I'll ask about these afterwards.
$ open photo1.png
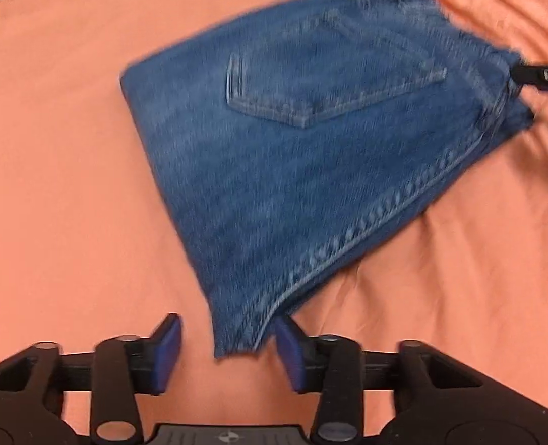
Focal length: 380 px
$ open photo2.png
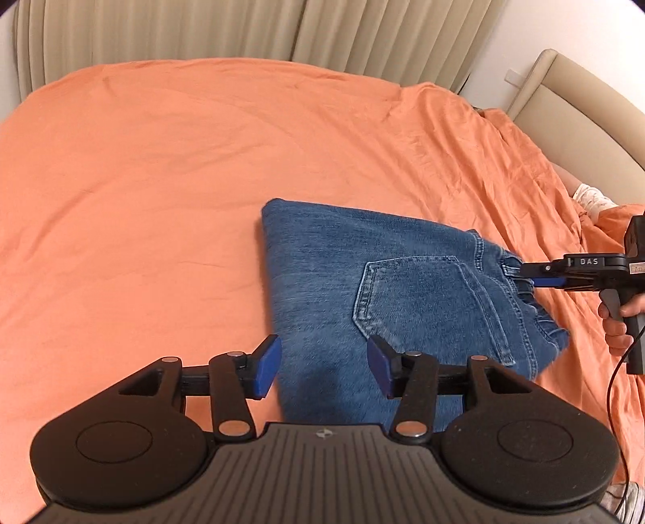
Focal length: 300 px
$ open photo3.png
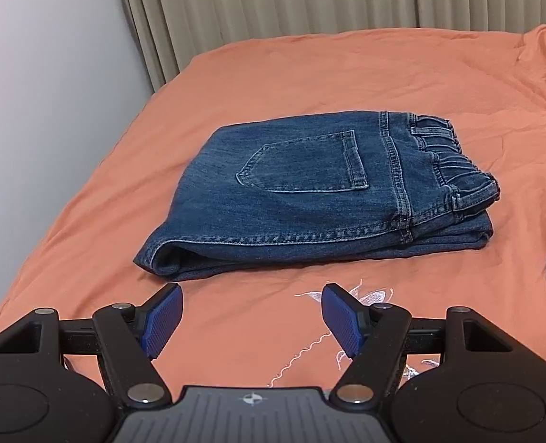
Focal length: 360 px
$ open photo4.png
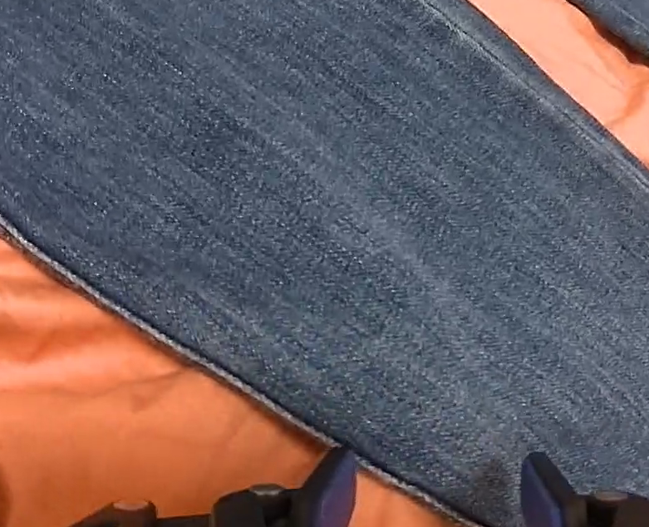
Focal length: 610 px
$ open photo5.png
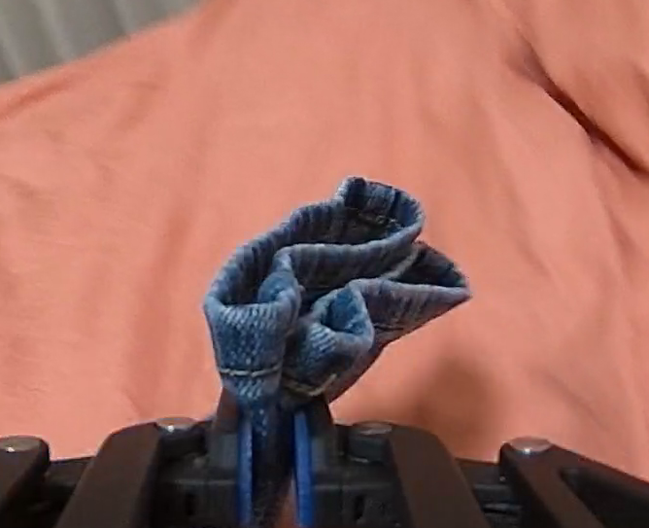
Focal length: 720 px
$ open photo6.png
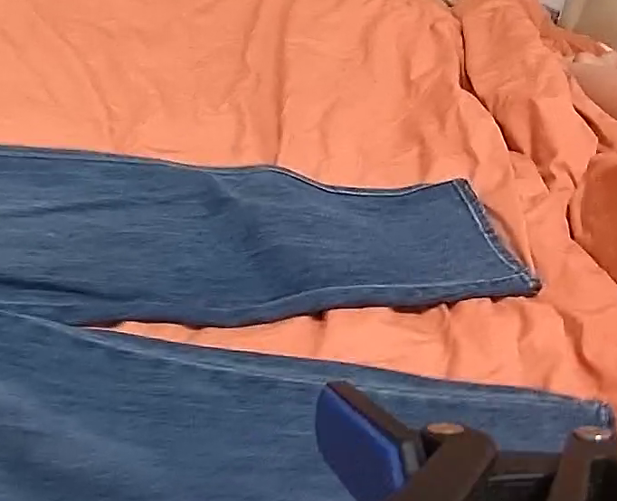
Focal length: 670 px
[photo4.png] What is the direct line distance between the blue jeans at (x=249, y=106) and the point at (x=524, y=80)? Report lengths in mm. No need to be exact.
It's about 117 mm.
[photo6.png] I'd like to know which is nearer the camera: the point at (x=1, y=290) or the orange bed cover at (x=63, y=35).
Pretty sure it's the point at (x=1, y=290).
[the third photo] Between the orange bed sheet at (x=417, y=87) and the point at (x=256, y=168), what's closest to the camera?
The point at (x=256, y=168) is closest.
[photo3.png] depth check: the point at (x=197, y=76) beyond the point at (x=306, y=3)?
No.
